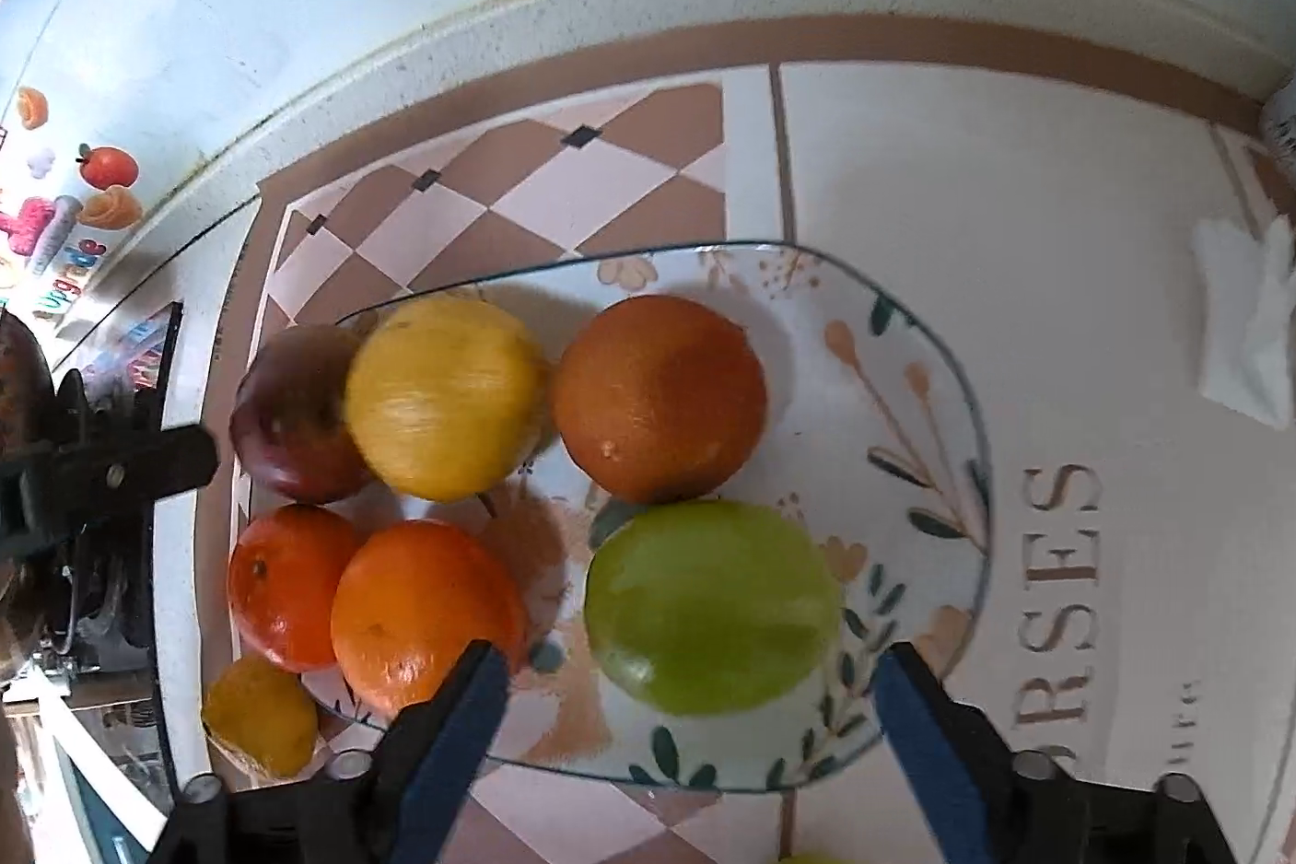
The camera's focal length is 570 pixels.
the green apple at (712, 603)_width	6.1 centimetres
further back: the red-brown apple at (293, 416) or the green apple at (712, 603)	The red-brown apple
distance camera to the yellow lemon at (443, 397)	13.4 centimetres
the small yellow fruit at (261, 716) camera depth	17.2 centimetres
